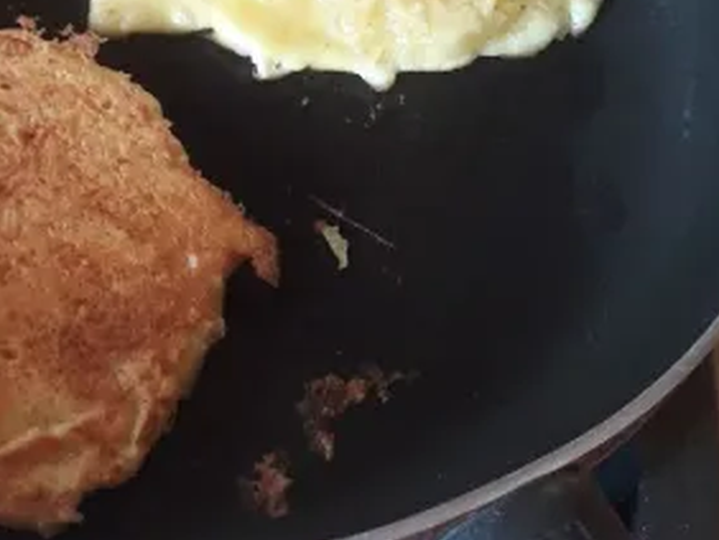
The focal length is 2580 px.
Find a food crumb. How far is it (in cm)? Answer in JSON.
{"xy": [340, 403], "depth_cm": 43.1}
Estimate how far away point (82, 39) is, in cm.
47.0
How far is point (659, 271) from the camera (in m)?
0.44
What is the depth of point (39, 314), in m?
0.43
